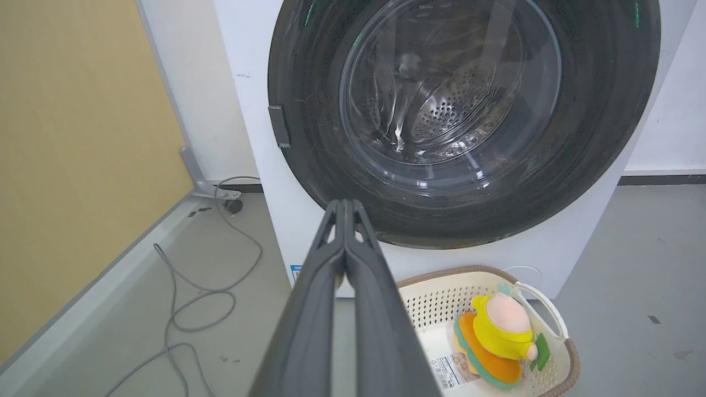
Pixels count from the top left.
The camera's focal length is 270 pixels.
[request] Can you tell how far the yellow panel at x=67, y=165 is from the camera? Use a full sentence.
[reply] The image puts the yellow panel at x=67, y=165 at a depth of 637 mm.
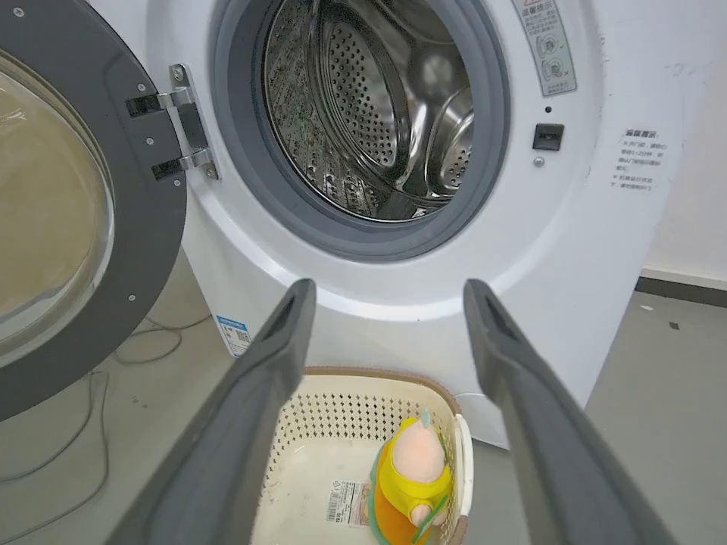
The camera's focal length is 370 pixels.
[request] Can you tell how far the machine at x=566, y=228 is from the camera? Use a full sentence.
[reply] The image puts the machine at x=566, y=228 at a depth of 326 mm.
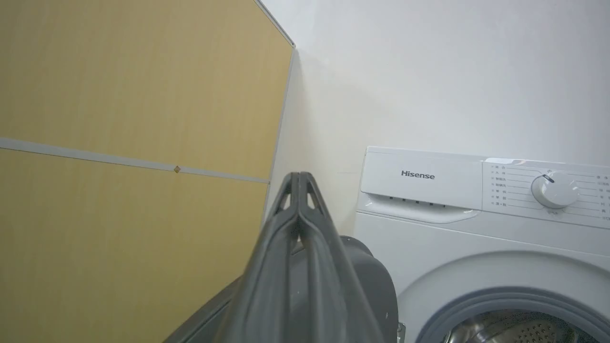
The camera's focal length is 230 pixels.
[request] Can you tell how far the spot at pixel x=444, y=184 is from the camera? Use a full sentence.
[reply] The image puts the spot at pixel x=444, y=184 at a depth of 432 mm.
